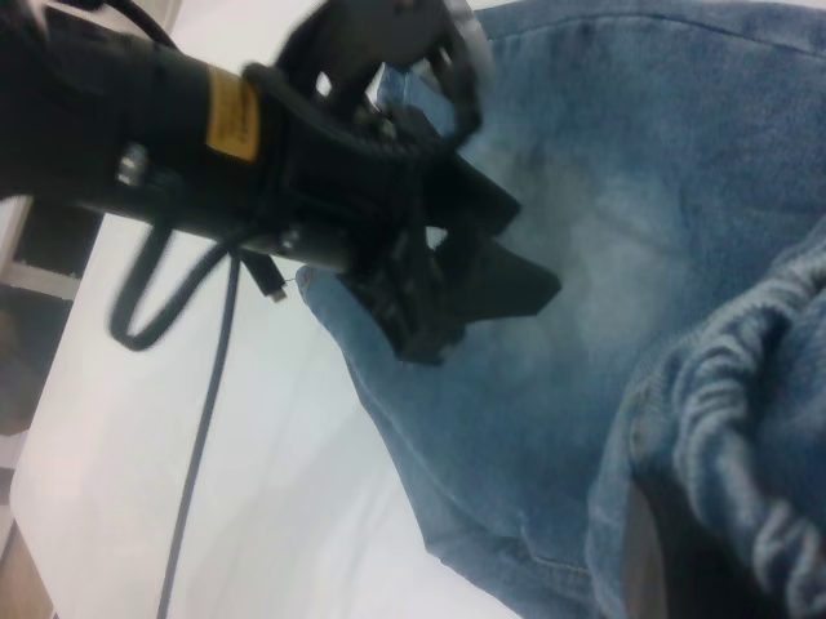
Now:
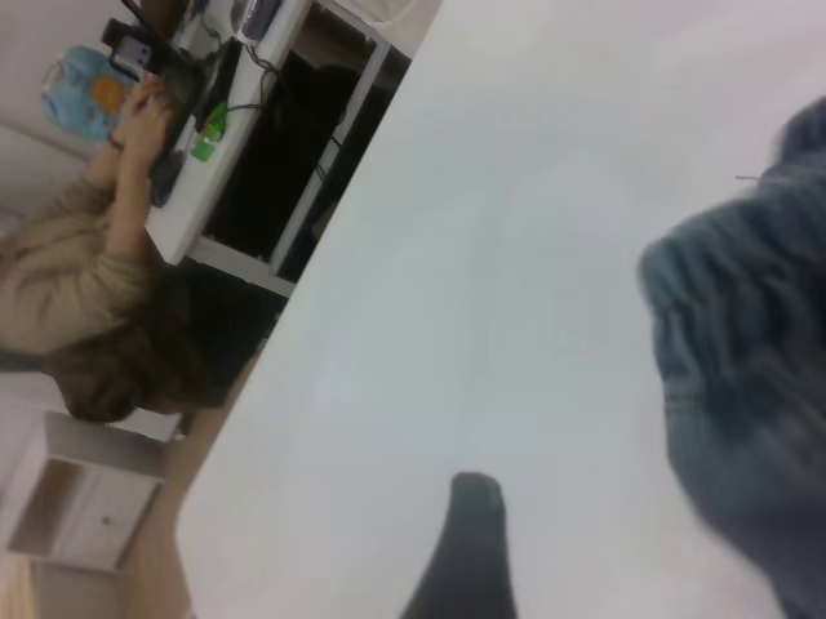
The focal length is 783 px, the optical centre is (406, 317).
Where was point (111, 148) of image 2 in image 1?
out of view
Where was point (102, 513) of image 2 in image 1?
out of view
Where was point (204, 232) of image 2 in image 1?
[18, 259]
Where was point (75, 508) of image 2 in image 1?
out of view
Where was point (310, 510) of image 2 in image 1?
[104, 453]
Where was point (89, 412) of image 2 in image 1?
out of view
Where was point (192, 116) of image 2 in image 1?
out of view
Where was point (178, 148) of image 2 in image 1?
out of view
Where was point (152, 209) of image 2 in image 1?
out of view
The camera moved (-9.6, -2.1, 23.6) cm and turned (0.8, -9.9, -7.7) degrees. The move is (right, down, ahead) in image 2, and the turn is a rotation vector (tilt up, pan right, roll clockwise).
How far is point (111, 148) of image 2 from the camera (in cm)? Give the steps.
Match in image 1: out of view, so can't triangulate
Estimated depth ~ 211.8 cm
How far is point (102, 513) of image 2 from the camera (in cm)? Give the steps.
Match in image 1: out of view, so can't triangulate
Estimated depth ~ 278.8 cm
